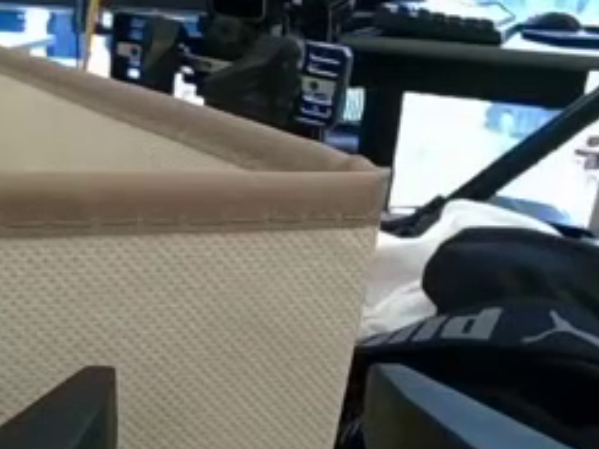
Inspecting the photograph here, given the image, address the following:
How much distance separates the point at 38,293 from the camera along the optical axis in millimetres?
120

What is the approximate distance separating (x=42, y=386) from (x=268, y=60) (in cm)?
43.2

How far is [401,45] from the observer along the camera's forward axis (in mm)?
1186

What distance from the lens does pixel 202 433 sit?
0.468 ft

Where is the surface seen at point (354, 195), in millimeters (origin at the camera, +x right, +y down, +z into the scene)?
(9, -5, 146)

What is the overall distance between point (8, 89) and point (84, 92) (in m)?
0.06

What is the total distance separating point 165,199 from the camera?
0.13 metres

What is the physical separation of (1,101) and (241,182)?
181mm

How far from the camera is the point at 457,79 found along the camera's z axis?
118.8 cm

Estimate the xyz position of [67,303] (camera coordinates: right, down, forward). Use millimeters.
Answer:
(-37, 13, 123)

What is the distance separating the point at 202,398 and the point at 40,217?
0.151ft

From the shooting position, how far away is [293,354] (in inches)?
5.87

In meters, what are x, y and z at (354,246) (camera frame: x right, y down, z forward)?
(0.009, 0.004, 0.150)

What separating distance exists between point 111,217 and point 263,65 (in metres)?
0.42

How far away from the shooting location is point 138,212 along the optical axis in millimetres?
126

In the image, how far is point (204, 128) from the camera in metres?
0.19

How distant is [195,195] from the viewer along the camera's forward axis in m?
0.13
